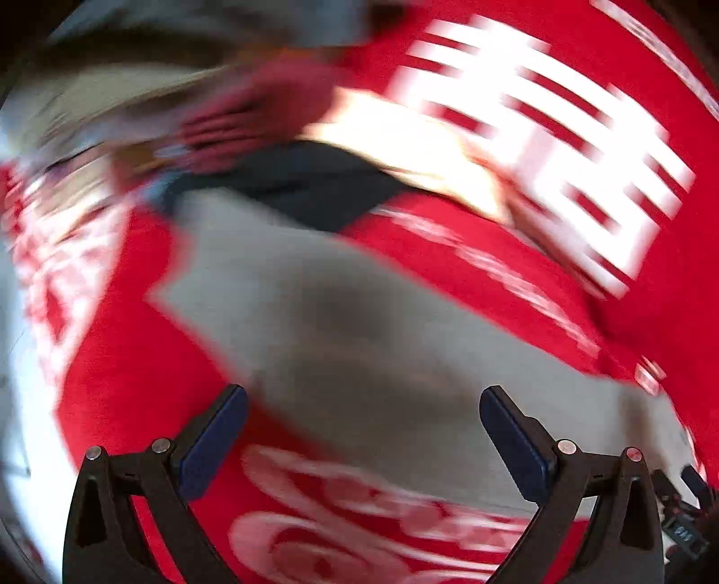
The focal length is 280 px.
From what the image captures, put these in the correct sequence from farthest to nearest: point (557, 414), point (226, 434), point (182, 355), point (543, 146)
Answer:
point (543, 146), point (557, 414), point (182, 355), point (226, 434)

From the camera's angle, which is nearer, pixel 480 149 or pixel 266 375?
pixel 266 375

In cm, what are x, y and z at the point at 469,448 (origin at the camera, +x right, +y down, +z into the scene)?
(5.6, 7.3, 12.2)

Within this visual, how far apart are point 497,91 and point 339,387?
1.087ft

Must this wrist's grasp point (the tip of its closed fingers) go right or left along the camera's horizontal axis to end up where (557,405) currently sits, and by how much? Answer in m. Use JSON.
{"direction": "right", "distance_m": 0.138}

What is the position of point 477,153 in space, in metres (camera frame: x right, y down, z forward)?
(0.127, -0.169, 0.253)

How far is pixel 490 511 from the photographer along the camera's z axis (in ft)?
0.34

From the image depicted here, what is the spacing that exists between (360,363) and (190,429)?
0.279ft

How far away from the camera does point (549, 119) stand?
7.78 inches

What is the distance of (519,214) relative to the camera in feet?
0.91

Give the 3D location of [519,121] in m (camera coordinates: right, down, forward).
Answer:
(0.171, -0.201, 0.215)

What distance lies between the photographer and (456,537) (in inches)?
3.62

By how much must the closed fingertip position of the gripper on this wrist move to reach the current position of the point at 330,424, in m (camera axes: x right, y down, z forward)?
(-0.014, 0.018, -0.014)

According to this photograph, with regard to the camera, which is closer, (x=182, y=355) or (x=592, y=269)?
(x=182, y=355)

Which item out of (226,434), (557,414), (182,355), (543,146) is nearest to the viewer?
(226,434)

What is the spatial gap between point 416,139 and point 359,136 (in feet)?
0.18

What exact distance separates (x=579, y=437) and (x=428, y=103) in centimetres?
35.4

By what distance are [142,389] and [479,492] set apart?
0.18 m

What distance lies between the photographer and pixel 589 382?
0.562 ft

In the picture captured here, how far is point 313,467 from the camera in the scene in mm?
105

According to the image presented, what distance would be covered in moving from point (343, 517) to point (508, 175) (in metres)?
0.33

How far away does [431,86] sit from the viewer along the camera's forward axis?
238mm

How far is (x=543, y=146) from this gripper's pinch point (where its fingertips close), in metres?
0.30

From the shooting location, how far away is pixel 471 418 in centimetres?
13.2

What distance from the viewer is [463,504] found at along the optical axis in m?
0.10

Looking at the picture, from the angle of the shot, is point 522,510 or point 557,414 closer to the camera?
point 522,510

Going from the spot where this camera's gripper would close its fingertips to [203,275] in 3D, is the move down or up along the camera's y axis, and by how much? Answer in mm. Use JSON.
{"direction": "up", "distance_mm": 53}
